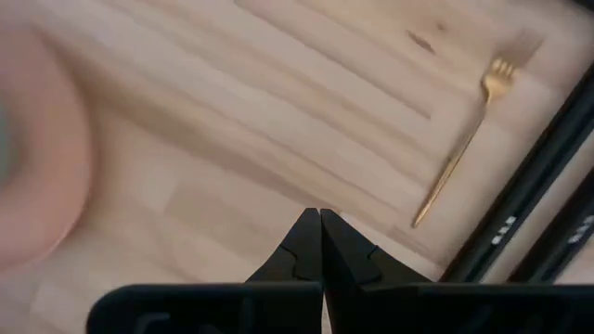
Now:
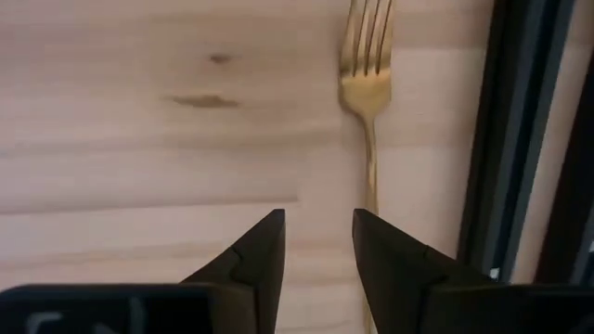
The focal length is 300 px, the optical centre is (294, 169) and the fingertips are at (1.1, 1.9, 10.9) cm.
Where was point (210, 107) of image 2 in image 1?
[422, 46]
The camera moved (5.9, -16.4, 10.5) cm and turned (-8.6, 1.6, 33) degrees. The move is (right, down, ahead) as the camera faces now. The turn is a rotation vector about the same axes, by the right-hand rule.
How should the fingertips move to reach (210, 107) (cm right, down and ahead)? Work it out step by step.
In image 1: (422, 46)
Lens distortion: small
With the camera's turn undone = (422, 46) rotated by (8.6, -1.6, -33) degrees = (316, -61)
Parallax in y = -61 − 107 = -168 px
Pixels from centre = -61 − 169 = -230 px
Depth = (focal length × move down − pixels from centre × move ahead) / parallax = (300 × (-16.4) − (-230) × 10.5) / (-168) = (-4920 − (-2415)) / (-168) = -2505 / (-168) = 14.9 cm
Right of the camera = (x − centre x) × depth / focal length = (210 − 294) × 14.9 / 300 = -4.2 cm
Down from the camera = (y − centre y) × depth / focal length = (107 − 169) × 14.9 / 300 = -3.1 cm
From the fingertips = (right, down, depth) − fingertips = (-4.2, -3.1, 14.9) − (1.1, 1.9, 10.9) = (-5.3, -5.0, 4.0) cm
Between the fingers? no
